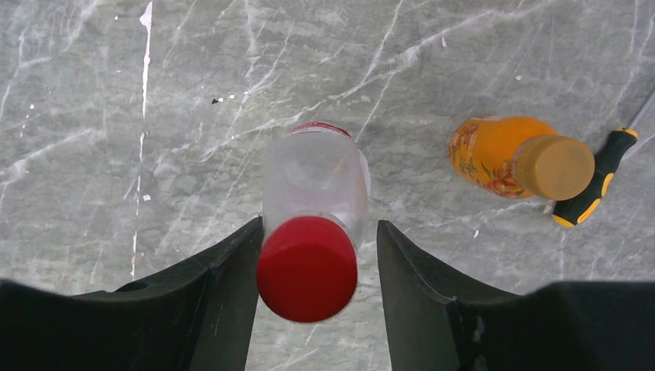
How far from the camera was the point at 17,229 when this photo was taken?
33.1cm

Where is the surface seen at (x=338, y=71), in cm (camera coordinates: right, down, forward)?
(0.5, -10.1, 30.2)

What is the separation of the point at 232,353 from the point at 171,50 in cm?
28.3

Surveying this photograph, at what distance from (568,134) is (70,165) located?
478mm

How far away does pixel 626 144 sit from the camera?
303 mm

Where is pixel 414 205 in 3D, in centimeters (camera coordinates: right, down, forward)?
(8.0, 2.2, 33.2)

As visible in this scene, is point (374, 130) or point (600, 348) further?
point (374, 130)

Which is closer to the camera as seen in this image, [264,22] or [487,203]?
[264,22]

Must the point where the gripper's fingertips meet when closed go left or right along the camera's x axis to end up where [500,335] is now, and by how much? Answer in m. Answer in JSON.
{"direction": "right", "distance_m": 0.028}

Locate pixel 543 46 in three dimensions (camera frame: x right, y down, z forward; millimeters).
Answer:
(190, -124, 300)

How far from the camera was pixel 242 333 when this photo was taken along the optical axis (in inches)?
4.33

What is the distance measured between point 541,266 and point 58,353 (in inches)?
15.86

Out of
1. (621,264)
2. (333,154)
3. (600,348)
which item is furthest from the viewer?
(621,264)

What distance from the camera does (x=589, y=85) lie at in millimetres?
308

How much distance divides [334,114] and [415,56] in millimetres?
89

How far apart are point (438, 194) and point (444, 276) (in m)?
0.26

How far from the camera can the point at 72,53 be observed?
295mm

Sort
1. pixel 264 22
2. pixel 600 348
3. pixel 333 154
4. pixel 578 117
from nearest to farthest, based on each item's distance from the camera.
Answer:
pixel 600 348 < pixel 333 154 < pixel 264 22 < pixel 578 117

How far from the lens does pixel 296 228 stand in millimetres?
104

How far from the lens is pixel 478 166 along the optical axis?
257mm

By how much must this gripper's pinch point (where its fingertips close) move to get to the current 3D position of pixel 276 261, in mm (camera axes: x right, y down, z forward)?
(-11, 4, -51)

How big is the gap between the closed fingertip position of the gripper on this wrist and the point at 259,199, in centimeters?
19.1

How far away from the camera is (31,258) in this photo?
33.8 centimetres

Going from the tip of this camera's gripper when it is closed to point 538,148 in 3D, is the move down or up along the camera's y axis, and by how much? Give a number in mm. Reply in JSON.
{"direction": "up", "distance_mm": 40}

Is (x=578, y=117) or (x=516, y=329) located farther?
(x=578, y=117)

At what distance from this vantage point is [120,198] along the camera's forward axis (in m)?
0.33

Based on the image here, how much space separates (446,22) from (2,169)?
0.44 metres
